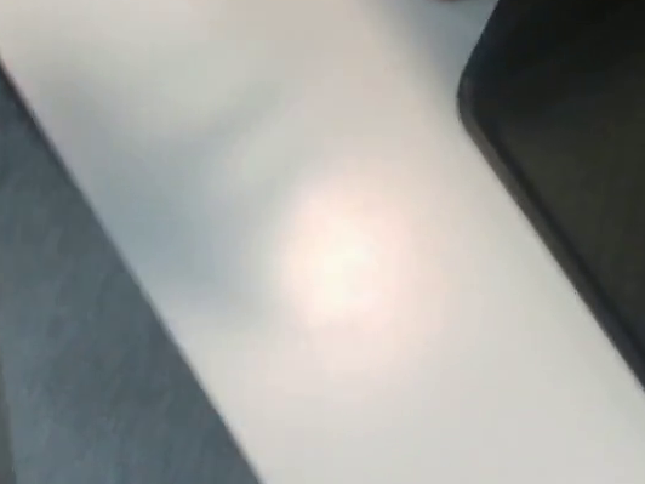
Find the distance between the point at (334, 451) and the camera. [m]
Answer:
~0.43 m
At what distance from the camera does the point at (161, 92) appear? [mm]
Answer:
~495 mm
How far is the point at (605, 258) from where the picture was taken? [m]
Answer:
~0.41 m
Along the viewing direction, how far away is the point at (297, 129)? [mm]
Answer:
~471 mm
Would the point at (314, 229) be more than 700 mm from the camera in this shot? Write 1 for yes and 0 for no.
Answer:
0
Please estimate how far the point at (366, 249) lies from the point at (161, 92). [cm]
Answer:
~12 cm
